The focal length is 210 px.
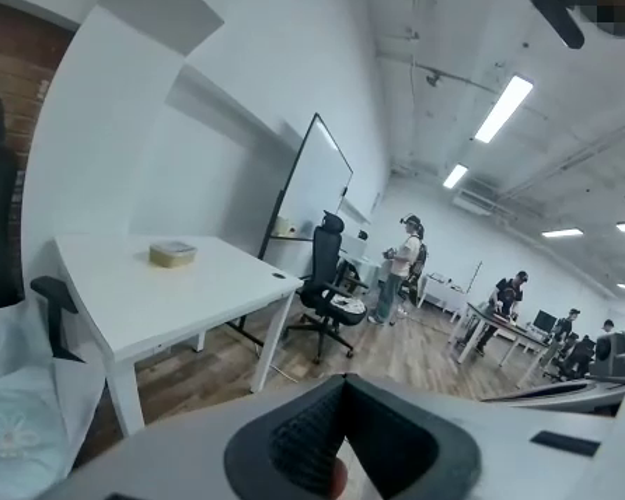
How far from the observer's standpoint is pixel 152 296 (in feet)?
1.426

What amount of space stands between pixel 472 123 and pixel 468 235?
10.283 feet

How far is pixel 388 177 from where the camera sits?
202.09 inches

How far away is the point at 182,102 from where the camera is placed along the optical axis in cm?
83.9

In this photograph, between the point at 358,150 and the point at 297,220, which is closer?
the point at 297,220

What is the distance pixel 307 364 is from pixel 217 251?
106.2 cm

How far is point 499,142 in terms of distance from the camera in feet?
7.646

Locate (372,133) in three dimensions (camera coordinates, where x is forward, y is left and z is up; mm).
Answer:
(2820, -817, 1699)

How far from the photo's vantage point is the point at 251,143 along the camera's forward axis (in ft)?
4.357

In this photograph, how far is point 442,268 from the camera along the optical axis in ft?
15.592

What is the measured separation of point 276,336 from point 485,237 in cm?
573.7

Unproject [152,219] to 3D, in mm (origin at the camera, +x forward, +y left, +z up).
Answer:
(945, 797, 167)

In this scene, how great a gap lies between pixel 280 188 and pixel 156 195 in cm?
104.1

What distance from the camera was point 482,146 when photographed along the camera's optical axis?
105.00 inches

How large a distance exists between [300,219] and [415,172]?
14.279ft

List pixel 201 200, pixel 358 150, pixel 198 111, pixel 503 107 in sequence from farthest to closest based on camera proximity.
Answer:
pixel 358 150 > pixel 503 107 > pixel 201 200 > pixel 198 111

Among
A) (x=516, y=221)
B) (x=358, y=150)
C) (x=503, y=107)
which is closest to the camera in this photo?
(x=503, y=107)

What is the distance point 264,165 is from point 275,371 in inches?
56.90

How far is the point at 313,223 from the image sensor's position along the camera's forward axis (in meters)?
1.926

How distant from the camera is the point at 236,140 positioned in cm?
121.6

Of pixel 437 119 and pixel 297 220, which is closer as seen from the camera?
pixel 297 220

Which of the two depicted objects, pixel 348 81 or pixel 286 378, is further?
pixel 348 81

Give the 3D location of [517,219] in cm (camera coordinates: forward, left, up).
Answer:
(385.0, -499.8, 92.1)
